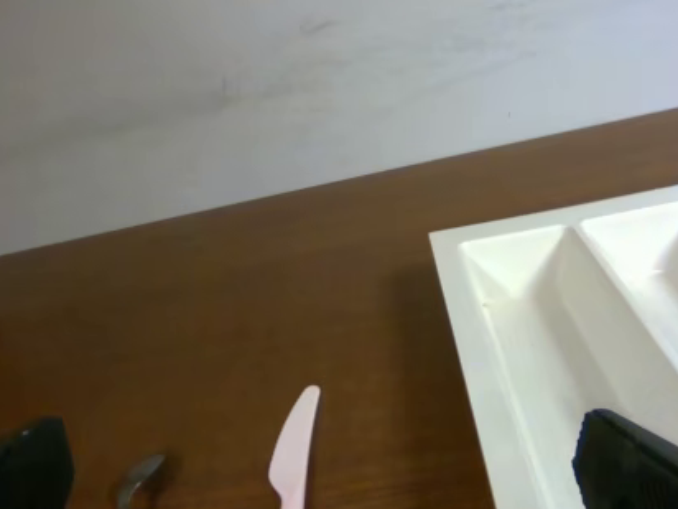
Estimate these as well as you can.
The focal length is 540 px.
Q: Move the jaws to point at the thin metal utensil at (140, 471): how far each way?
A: 4.3 inches to the left and 7.0 inches down to line up with the thin metal utensil at (140, 471).
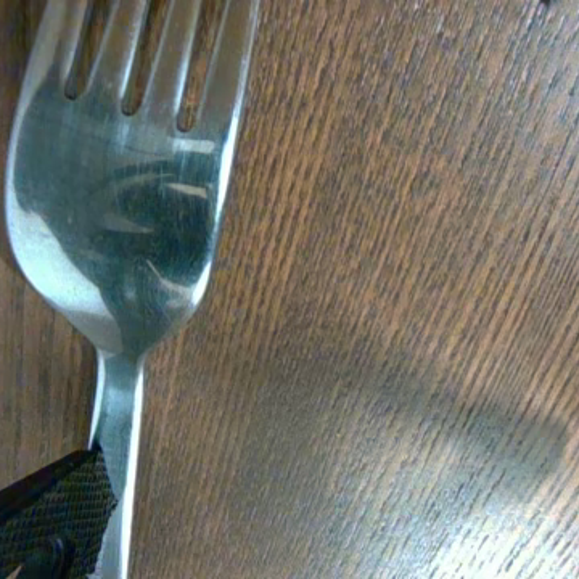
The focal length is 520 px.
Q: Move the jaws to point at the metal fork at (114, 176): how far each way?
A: 1.4 inches to the left and 2.1 inches up to line up with the metal fork at (114, 176).
